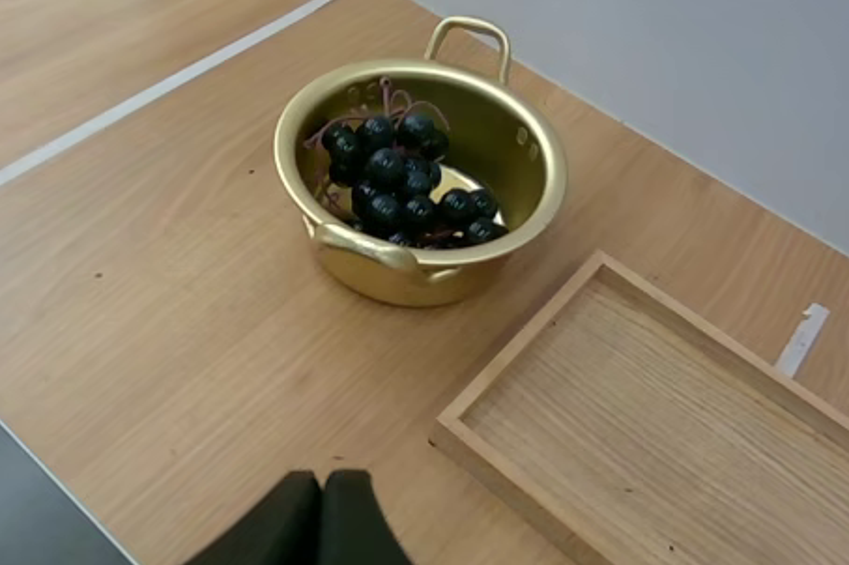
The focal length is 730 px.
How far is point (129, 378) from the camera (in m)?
0.385
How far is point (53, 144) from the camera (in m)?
0.478
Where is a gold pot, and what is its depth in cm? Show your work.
Pixel: (505, 148)
Opposite edges: (373, 62), (480, 289)
Apparent size = √((480 − 373)² + (289 − 62)²) = 251 px
Actual size ≈ 15.5 cm
Distance from the camera = focal length × actual size / apparent size = 730 × 15.5 / 251 = 45.1 cm
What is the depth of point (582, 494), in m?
0.369
